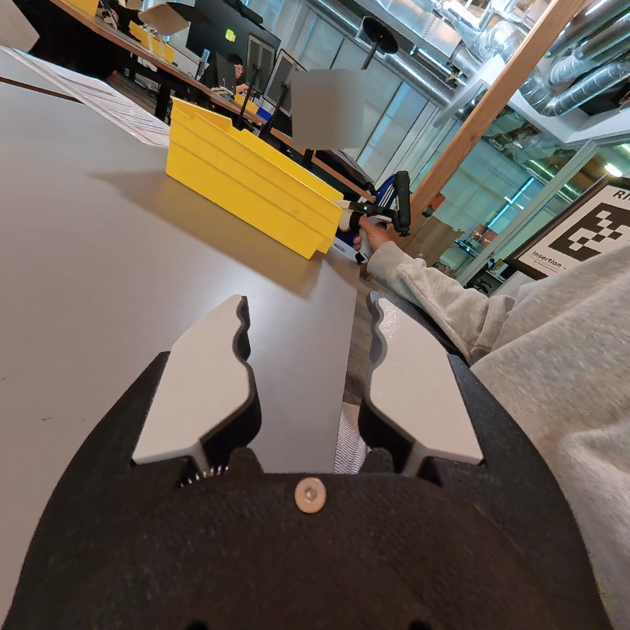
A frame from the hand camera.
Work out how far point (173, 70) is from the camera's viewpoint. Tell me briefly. The picture puts point (173, 70) at a depth of 2.02 m.
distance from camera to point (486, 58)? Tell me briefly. Point (486, 58) sits 3.35 m from the camera.
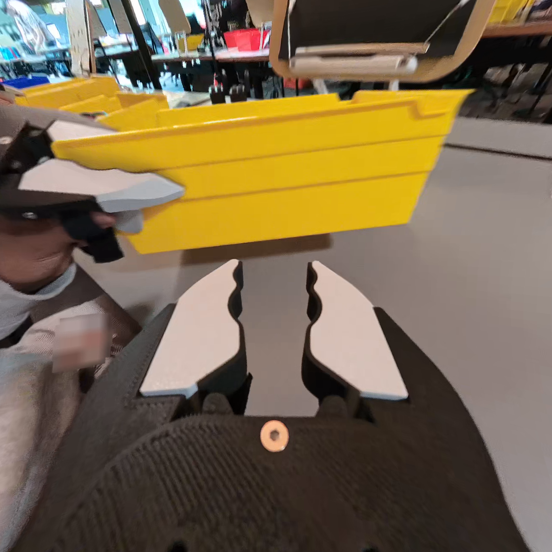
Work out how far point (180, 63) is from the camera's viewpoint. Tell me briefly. The picture puts point (180, 63) at a depth of 2.41 m.
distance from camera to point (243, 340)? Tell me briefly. Point (243, 340) sits 0.08 m from the camera.
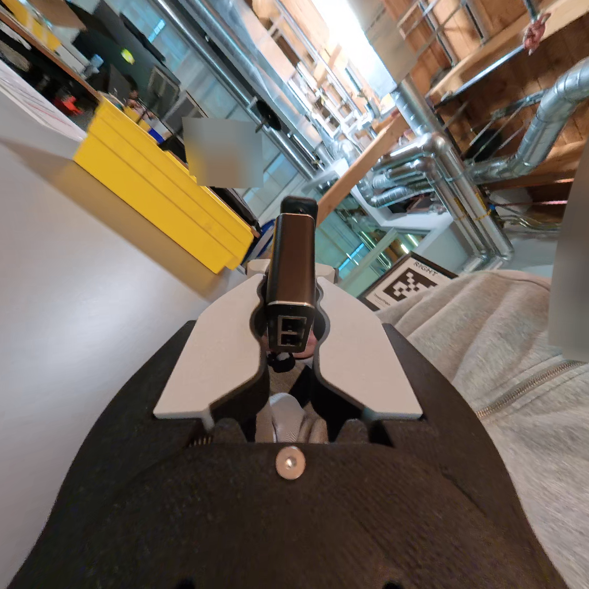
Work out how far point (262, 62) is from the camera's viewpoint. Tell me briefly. The picture puts point (262, 62) at a depth of 4.06 m.
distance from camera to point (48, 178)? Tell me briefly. Point (48, 178) sits 0.27 m from the camera.
